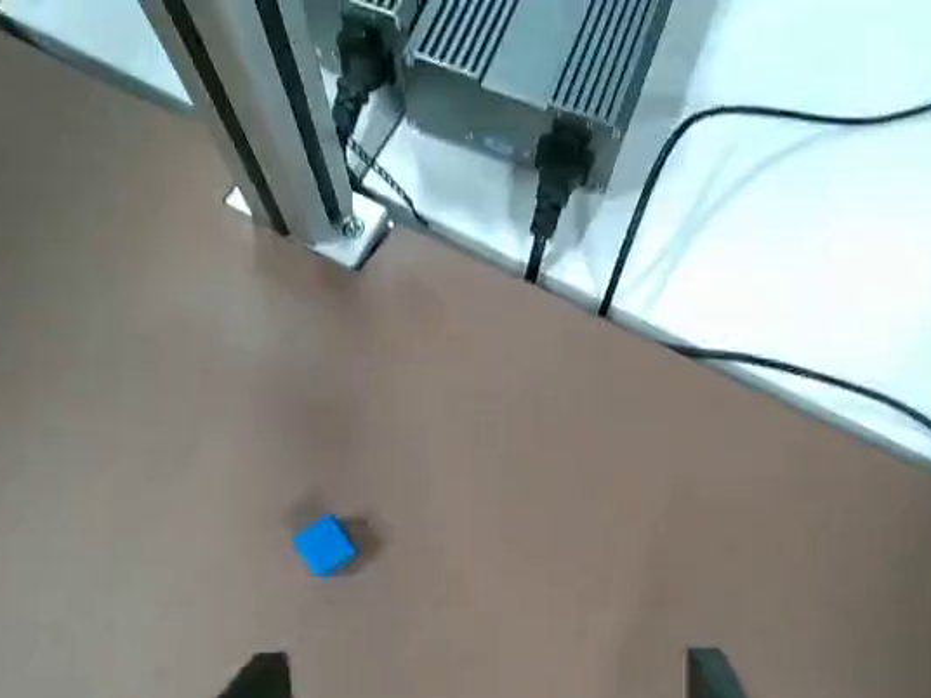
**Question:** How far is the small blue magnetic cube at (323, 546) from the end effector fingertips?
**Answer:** About 17.1 cm.

